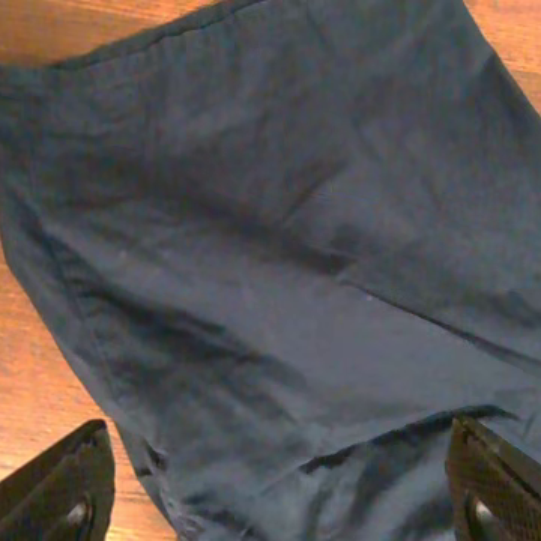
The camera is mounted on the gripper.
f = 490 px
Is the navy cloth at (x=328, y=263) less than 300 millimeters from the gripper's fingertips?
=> yes
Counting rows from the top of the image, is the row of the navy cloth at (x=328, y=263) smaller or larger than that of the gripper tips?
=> smaller
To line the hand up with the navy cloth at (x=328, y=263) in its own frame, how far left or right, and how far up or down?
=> 25 millimeters to the right, then 41 millimeters down
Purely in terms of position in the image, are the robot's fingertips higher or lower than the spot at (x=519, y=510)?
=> higher
